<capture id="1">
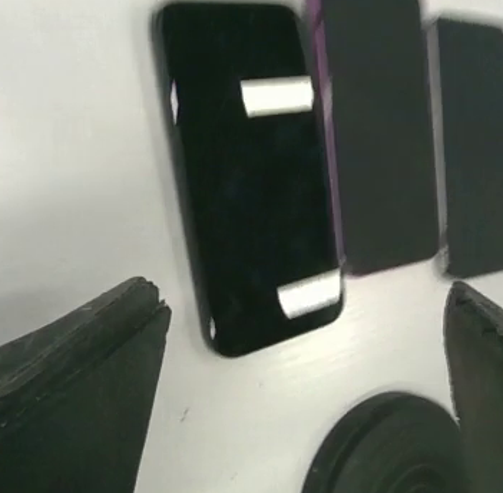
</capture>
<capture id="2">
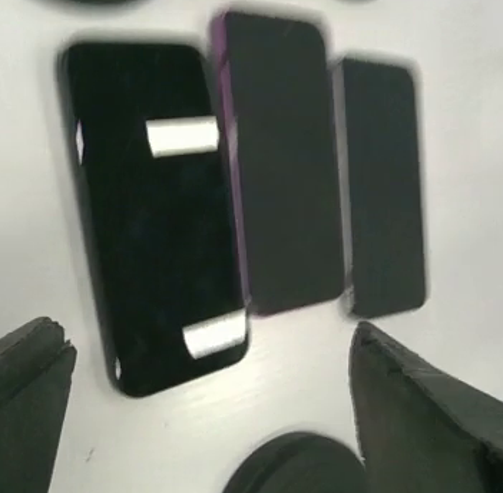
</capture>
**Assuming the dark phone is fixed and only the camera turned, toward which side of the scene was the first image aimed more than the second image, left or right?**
left

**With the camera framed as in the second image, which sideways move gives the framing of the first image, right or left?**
left

